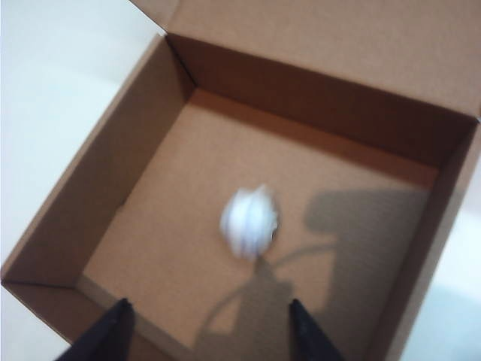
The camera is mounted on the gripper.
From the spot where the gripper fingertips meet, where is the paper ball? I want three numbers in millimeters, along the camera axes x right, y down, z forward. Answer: (12, -16, 111)
